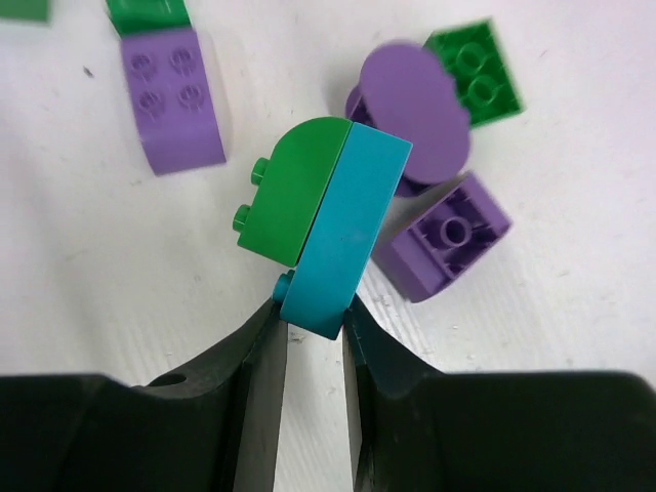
Input: I'd like to know how much farther the spot at pixel x=547, y=181 is than the spot at pixel x=5, y=276 from where the camera is. A rough figure will do.
Output: 4 centimeters
Input: In terms of distance from the camera, does the spot at pixel x=220, y=343 exceed the spot at pixel x=534, y=101?
Output: no
Input: Tell me the distance from the viewpoint to the spot at pixel x=379, y=221. A rough figure will do.
Output: 12 centimeters
Input: So how far is the spot at pixel x=638, y=88 from the spot at pixel x=534, y=101? A rough figure will do.
Output: 7 centimeters
Input: What distance separates the spot at pixel x=638, y=88 from the camera? A rough figure will do.
Output: 22 centimeters
Input: Where along the depth axis is the spot at pixel x=330, y=59, counting from the camera? A rough figure will do.
Output: 20 centimeters
